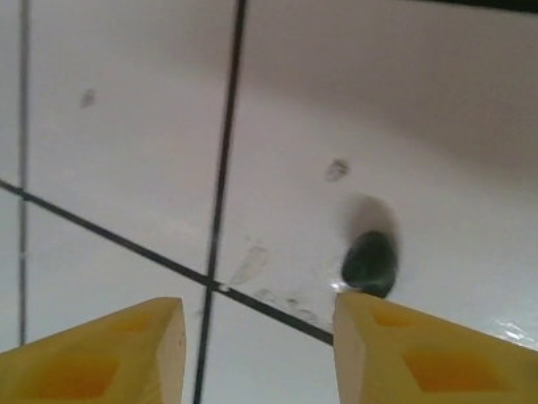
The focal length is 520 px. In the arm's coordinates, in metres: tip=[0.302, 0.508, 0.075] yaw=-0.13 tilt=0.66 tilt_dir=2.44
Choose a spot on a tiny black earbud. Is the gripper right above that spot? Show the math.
Tiny black earbud: pixel (368, 260)
Spot straight below the gripper: (368, 237)
Offset right in the image: about 0.001 m
Offset up in the image: about -0.006 m
Image right, in the arm's axes = (cos(yaw), sin(yaw)) = (cos(-0.13), sin(-0.13)) = (0.992, -0.130)
Image up, in the arm's axes = (-sin(yaw), cos(yaw)) = (0.130, 0.992)
Move = offset right * image right + offset up * image up = 0.001 * (0.992, -0.130) + (-0.006) * (0.130, 0.992) = (0.000, -0.006) m
Goal = tip + move = (0.302, 0.508) + (0.000, -0.006) = (0.302, 0.502) m
Length of the move = sqrt(0.000^2 + (-0.006)^2) = 0.006 m
Lined up (within 0.02 m)? 0.006 < 0.02, so yes
